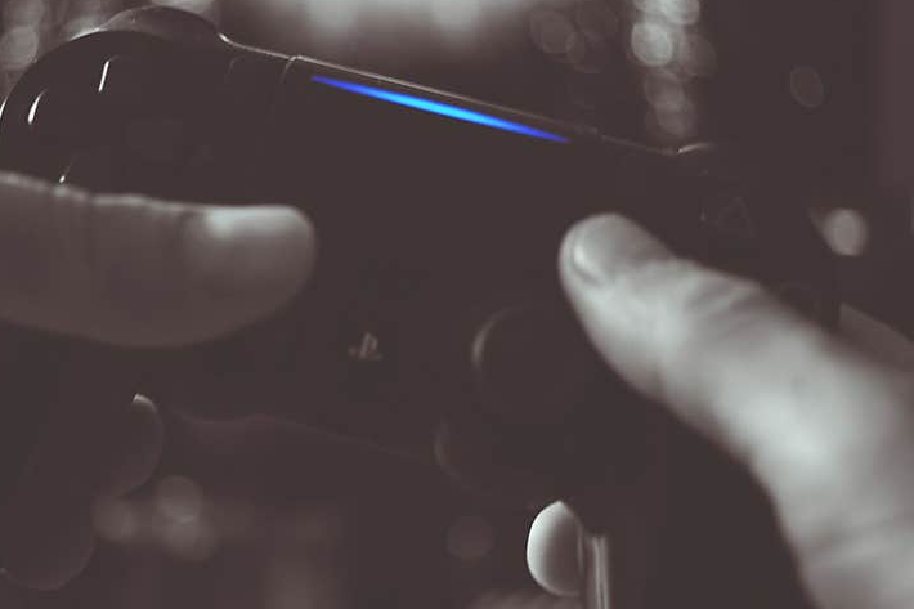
Q: What's the physical length of the blue light bar?
[1] 23 mm
[2] 13 mm
[3] 41 mm
A: [3] 41 mm
Q: How far from the playstation controller at (426, 310) is the blue light bar at (438, 110)?
[1] 32 mm
[2] 103 mm
[3] 57 mm
A: [1] 32 mm
